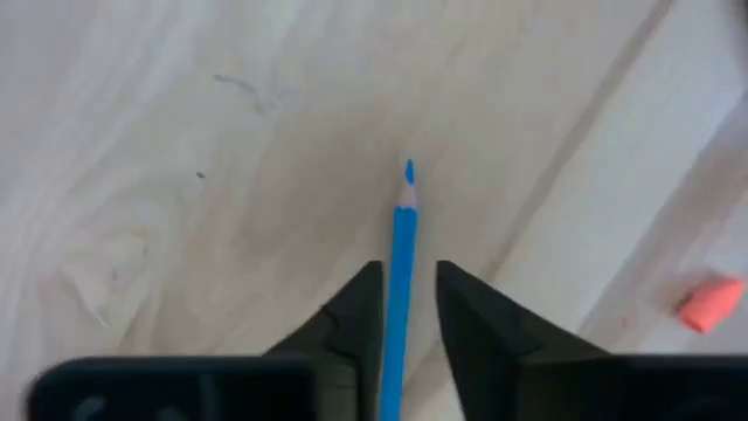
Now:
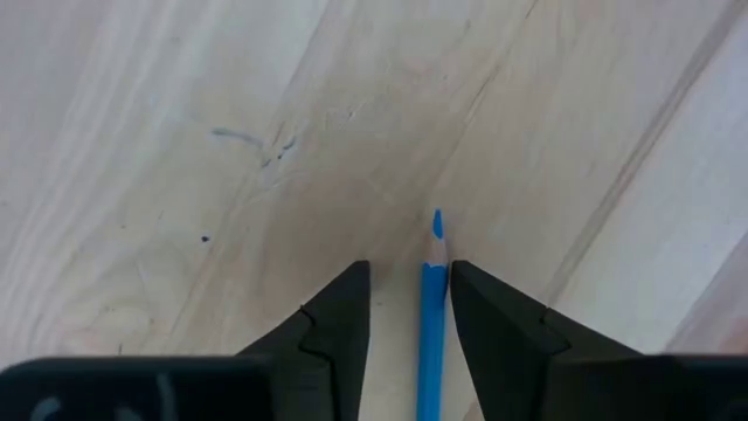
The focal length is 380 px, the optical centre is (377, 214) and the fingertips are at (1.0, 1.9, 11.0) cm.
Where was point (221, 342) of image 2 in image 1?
[210, 273]
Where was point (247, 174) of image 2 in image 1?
[242, 117]
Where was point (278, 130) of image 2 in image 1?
[273, 80]
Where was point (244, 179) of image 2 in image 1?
[240, 121]
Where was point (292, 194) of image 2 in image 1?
[283, 138]
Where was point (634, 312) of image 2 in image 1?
[577, 263]
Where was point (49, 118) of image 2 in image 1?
[59, 56]
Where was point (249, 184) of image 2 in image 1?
[244, 126]
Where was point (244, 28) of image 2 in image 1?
out of view
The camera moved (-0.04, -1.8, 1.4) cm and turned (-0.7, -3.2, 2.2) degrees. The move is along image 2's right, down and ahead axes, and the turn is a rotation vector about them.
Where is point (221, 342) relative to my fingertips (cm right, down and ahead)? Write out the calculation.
Same point in image 1: (210, 273)
Lens distortion: small
Corrected for the turn = (210, 273) rotated by (0.7, 3.2, -2.2) degrees = (237, 273)
Shift in y = 273 - 342 = -69 px
Pixels from centre = 273 - 214 = 59 px
Depth = (focal length * move down - pixels from centre * move ahead) / shift = (380 * (-1.8) - 59 * 1.4) / (-69) = (-684 - 82.6) / (-69) = -766.6 / (-69) = 11.1 cm
Right of the camera = (x - centre x) * depth / focal length = (221 - 377) * 11.1 / 380 = -4.6 cm
Down from the camera = (y - centre y) * depth / focal length = (342 - 214) * 11.1 / 380 = 3.7 cm
From the fingertips = (right, down, depth) - fingertips = (-4.6, 3.7, 11.1) - (1.0, 1.9, 11.0) = (-5.6, 1.8, 0.1) cm
If I closed now, would that point be between the fingertips? no
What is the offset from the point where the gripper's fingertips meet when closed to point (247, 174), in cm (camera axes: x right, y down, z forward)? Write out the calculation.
Same point in image 1: (242, 117)
Lens distortion: small
Corrected for the turn = (242, 117) rotated by (0.7, 3.2, -2.2) degrees = (261, 119)
Shift in y = 119 - 174 = -55 px
Pixels from centre = 119 - 214 = -95 px
Depth = (focal length * move down - pixels from centre * move ahead) / shift = (380 * (-1.8) - (-95) * 1.4) / (-55) = (-684 - (-133)) / (-55) = -551 / (-55) = 10.0 cm
Right of the camera = (x - centre x) * depth / focal length = (247 - 377) * 10.0 / 380 = -3.4 cm
Down from the camera = (y - centre y) * depth / focal length = (174 - 214) * 10.0 / 380 = -1.1 cm
From the fingertips = (right, down, depth) - fingertips = (-3.4, -1.1, 10.0) - (1.0, 1.9, 11.0) = (-4.4, -3.0, -1.0) cm
If I closed now, would that point be between the fingertips? no
